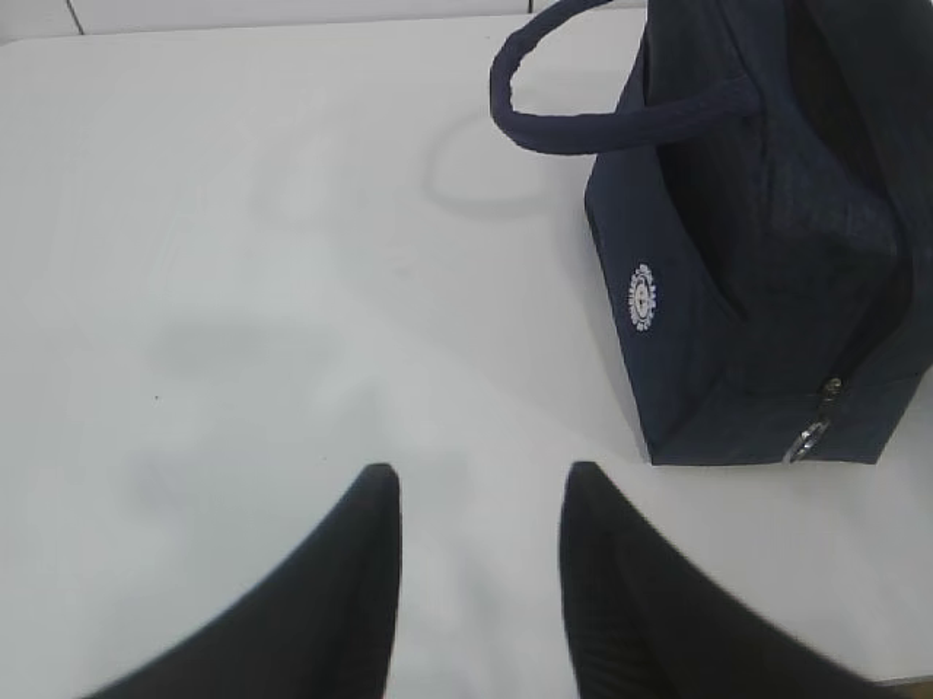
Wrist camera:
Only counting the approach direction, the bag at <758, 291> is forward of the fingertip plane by 16 cm.
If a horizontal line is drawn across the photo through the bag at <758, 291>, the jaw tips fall below it.
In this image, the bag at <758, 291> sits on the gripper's right.
